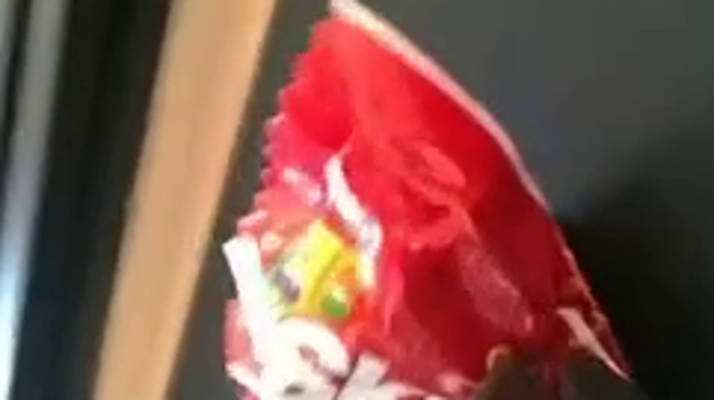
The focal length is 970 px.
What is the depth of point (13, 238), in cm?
17.5
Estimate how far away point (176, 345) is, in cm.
17.2
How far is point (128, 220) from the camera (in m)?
0.170
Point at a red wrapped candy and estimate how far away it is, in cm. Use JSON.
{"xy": [386, 280], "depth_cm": 10.2}
